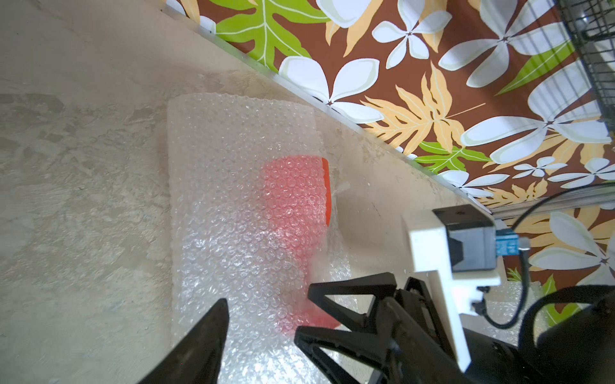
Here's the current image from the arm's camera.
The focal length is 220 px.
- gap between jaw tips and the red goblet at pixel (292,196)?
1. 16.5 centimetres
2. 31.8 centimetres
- 1. 16.5 centimetres
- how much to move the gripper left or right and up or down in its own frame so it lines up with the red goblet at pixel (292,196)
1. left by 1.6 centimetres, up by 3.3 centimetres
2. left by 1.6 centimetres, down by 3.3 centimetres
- 2. left by 1.6 centimetres, down by 3.3 centimetres
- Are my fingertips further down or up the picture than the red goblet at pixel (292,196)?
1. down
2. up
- 1. down
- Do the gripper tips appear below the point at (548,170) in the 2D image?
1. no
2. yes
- 2. yes
